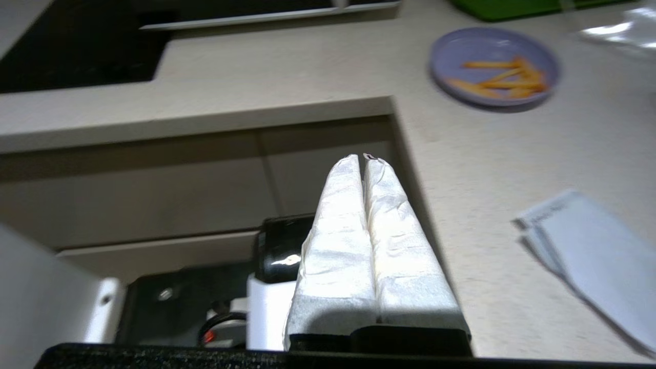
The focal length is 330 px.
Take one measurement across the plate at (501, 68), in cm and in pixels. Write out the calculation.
Real span ≈ 19.1 cm
Endpoints: (431, 56), (559, 78)
Span in pixels = √((559 − 431)² + (78 − 56)²) = 130 px
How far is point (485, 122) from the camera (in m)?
0.465
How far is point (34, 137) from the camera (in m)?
0.531
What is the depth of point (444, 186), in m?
0.404
